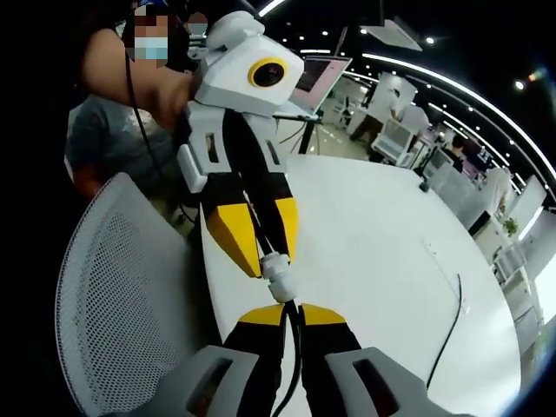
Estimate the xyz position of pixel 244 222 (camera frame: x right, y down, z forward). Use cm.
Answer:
(-2.6, 0.5, 11.2)

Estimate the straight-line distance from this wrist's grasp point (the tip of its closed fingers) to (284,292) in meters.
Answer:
0.023

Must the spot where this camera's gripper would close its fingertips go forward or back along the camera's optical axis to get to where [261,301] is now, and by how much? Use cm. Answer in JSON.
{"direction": "forward", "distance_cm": 12.6}

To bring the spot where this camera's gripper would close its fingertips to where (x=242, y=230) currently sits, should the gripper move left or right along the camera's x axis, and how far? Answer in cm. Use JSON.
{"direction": "left", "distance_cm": 3.0}

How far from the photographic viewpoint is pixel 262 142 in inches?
5.79

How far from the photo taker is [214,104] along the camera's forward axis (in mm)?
116

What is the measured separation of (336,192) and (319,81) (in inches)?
15.31

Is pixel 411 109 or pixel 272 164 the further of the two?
pixel 411 109

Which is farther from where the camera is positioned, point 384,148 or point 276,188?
point 384,148

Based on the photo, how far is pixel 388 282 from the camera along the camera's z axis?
32.6 cm

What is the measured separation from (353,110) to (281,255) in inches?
179.67

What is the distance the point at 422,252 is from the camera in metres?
0.426

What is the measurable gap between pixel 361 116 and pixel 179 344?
4.321m

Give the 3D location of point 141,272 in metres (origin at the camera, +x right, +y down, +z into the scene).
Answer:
(-0.179, 0.071, 0.167)

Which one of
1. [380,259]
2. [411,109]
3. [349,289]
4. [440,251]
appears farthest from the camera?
[411,109]

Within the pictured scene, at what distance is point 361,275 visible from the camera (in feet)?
1.071

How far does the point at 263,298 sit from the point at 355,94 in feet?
17.863

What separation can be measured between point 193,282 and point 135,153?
1.473ft

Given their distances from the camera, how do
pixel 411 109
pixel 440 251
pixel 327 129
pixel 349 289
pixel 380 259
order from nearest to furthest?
pixel 349 289 → pixel 380 259 → pixel 440 251 → pixel 411 109 → pixel 327 129

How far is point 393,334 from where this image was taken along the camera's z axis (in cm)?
24.0

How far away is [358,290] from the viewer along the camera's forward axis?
301mm

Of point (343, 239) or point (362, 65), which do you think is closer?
point (343, 239)

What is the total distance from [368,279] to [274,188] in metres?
0.294

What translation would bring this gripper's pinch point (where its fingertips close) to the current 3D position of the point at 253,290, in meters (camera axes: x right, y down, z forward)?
(-0.054, 0.053, 0.136)

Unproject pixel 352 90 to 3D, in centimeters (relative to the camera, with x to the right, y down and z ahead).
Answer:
(185.2, -346.7, 401.8)

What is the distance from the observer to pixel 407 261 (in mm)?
386

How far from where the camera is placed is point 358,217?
45.8cm
